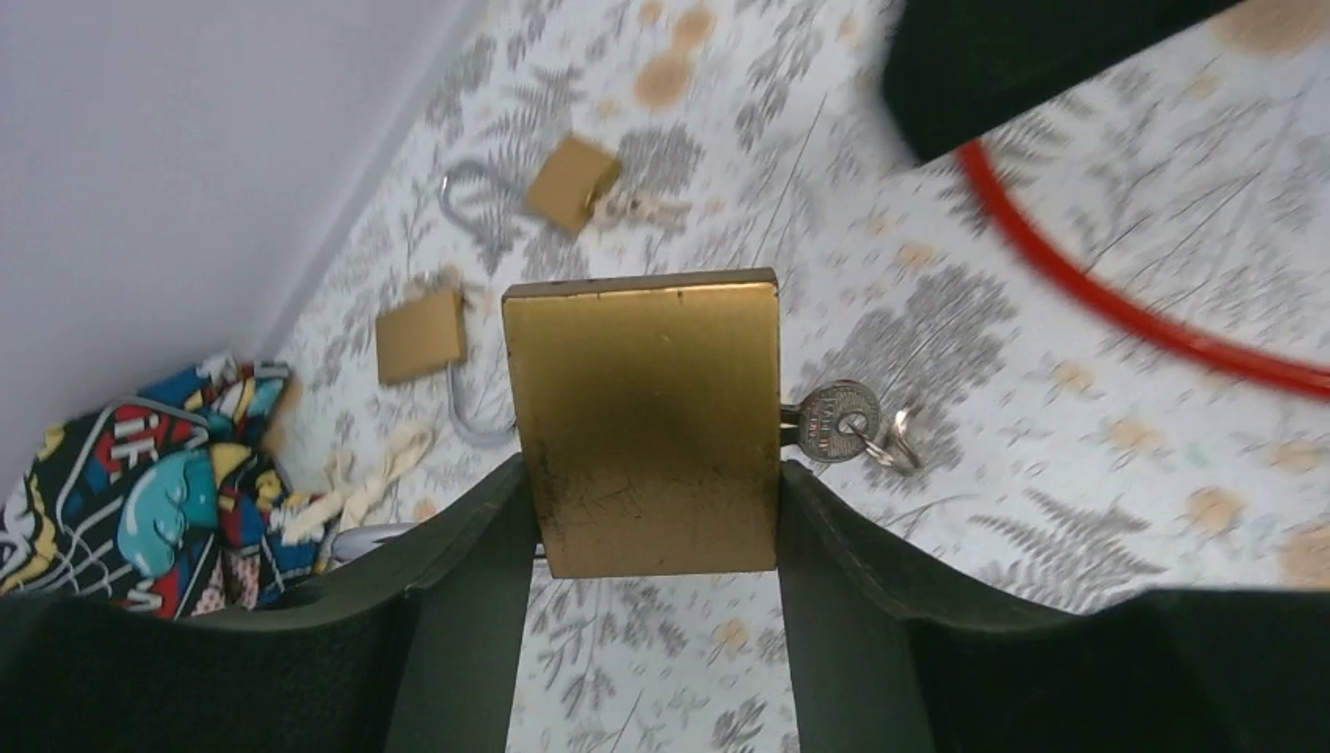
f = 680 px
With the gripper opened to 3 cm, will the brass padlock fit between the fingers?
no
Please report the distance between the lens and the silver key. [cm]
Roughly 14.0 cm from the viewpoint.
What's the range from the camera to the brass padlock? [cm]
Approximately 12.8 cm.
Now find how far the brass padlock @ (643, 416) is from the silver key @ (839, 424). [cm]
roughly 4.2 cm
